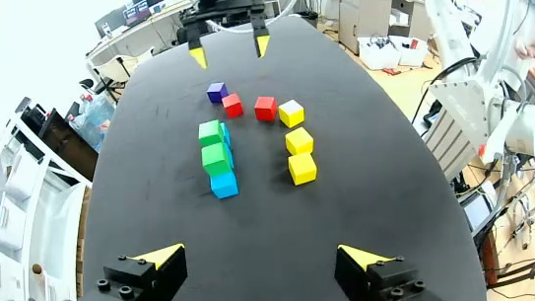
From the camera's view, to catch the yellow cube seen at <303, 170> before it topples sideways into the purple cube seen at <216, 93>, put the support on its right or left side? left
To push the yellow cube seen at <303, 170> away from the purple cube seen at <216, 93>, which side of the yellow cube seen at <303, 170> does my hand go on, right or left, from the camera's view? left
